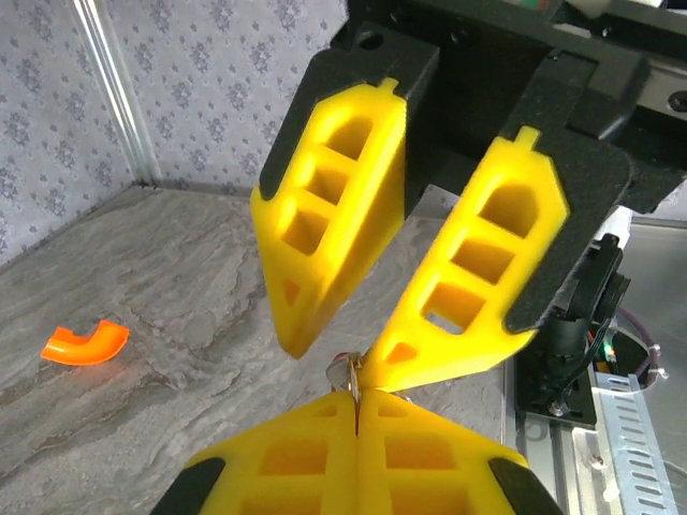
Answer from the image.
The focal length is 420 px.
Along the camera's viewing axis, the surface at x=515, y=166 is 8.3 centimetres out.
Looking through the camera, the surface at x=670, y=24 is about 8.9 centimetres away.
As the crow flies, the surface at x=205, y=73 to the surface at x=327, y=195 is 75.6 centimetres.
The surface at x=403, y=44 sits 9.9 centimetres from the camera.
